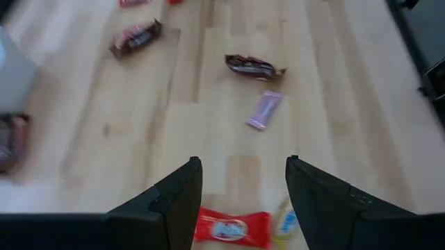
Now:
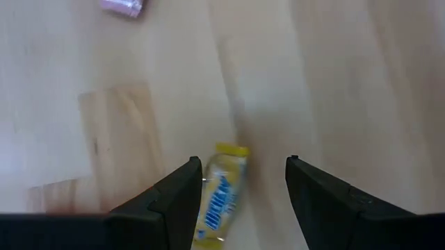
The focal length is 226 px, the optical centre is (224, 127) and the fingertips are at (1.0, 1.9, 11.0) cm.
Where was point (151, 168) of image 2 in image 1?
[255, 199]
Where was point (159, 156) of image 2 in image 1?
[260, 193]
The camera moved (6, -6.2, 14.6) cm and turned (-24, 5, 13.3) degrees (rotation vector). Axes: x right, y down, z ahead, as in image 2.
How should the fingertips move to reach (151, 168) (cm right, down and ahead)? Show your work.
Same point in image 1: (255, 199)
Lens distortion: small
Corrected for the turn = (255, 199) rotated by (24, -5, -13.3) degrees = (238, 96)
Disparity in x = 238 - 151 = 87 px
Pixels from centre = 238 - 224 = 14 px
Depth = (focal length * move right - pixels from centre * move ahead) / disparity = (226 * 6 - 14 * 14.6) / 87 = (1356 - 204.4) / 87 = 1151.6 / 87 = 13.2 cm
Right of the camera = (x - centre x) * depth / focal length = (151 - 224) * 13.2 / 226 = -4.3 cm
Down from the camera = (y - centre y) * depth / focal length = (168 - 127) * 13.2 / 226 = 2.4 cm
From the fingertips = (right, down, depth) - fingertips = (-4.3, 2.4, 13.2) - (1.0, 1.9, 11.0) = (-5.3, 0.5, 2.2) cm
Would closing now pinch that exact spot? no
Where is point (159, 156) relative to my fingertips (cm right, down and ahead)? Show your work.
Same point in image 1: (260, 193)
Lens distortion: small
Corrected for the turn = (260, 193) rotated by (24, -5, -13.3) degrees = (242, 90)
Disparity in x = 242 - 159 = 83 px
Pixels from centre = 242 - 224 = 18 px
Depth = (focal length * move right - pixels from centre * move ahead) / disparity = (226 * 6 - 18 * 14.6) / 83 = (1356 - 262.8) / 83 = 1093.2 / 83 = 13.2 cm
Right of the camera = (x - centre x) * depth / focal length = (159 - 224) * 13.2 / 226 = -3.8 cm
Down from the camera = (y - centre y) * depth / focal length = (156 - 127) * 13.2 / 226 = 1.7 cm
From the fingertips = (right, down, depth) - fingertips = (-3.8, 1.7, 13.2) - (1.0, 1.9, 11.0) = (-4.8, -0.2, 2.2) cm
Would closing now pinch that exact spot? no
